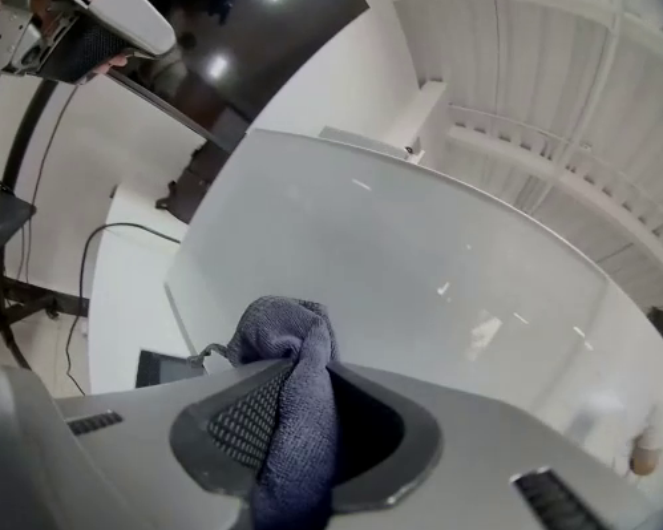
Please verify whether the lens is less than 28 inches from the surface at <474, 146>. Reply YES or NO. NO.
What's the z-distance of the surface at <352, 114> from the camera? Roughly 1124 millimeters.
